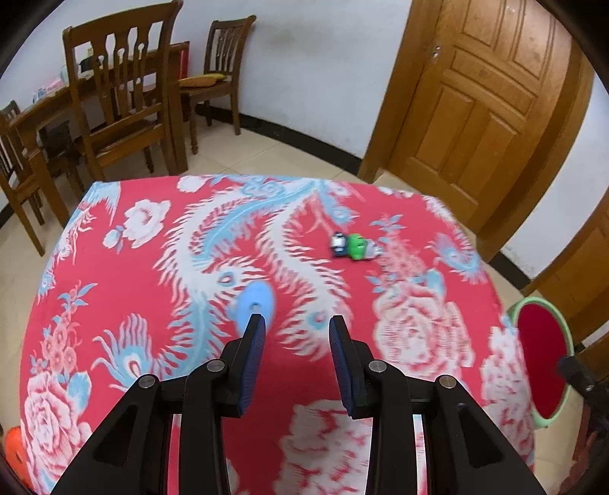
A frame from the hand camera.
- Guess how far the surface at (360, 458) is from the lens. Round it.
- 12 cm
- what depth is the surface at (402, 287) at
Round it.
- 22 cm
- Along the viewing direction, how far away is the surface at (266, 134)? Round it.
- 153 cm
